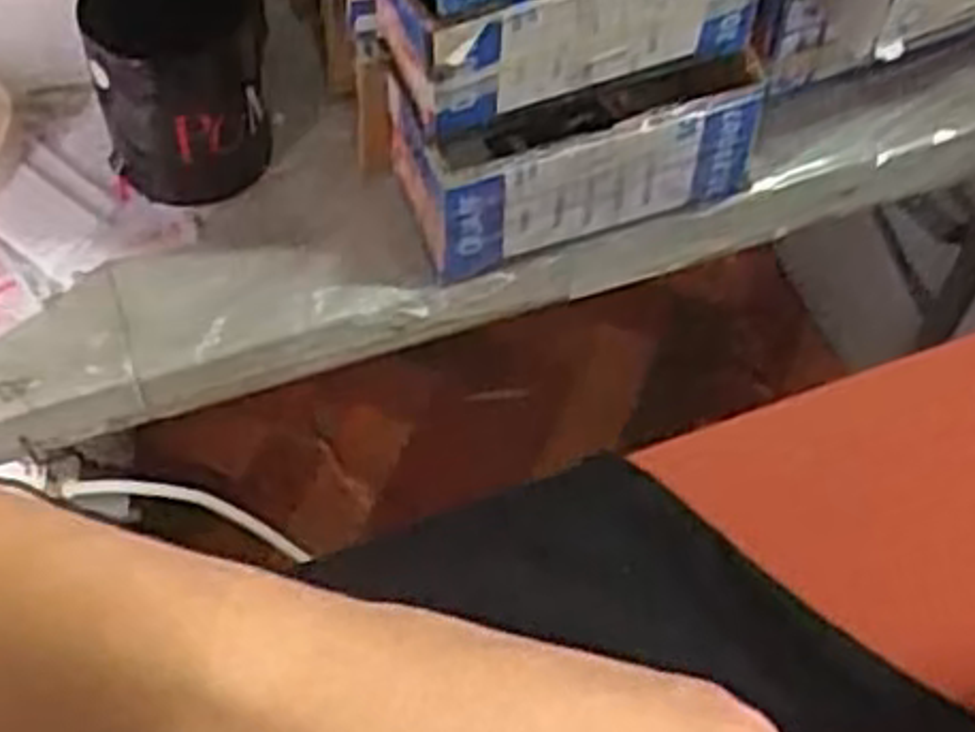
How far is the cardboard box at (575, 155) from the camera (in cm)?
61.8
